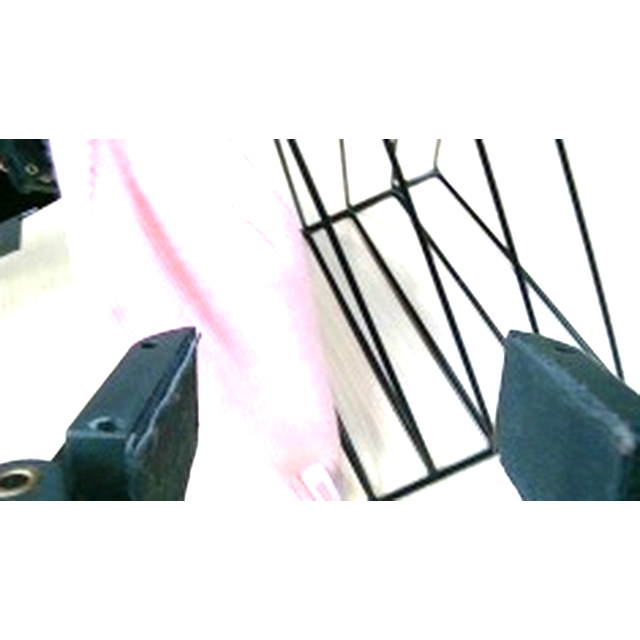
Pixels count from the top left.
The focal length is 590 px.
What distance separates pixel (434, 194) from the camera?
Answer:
about 387 mm
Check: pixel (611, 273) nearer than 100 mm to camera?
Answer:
no
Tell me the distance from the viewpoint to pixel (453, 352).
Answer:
about 315 mm
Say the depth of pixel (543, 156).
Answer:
about 383 mm
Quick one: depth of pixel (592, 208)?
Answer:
about 348 mm
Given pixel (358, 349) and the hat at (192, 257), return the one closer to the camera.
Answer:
the hat at (192, 257)
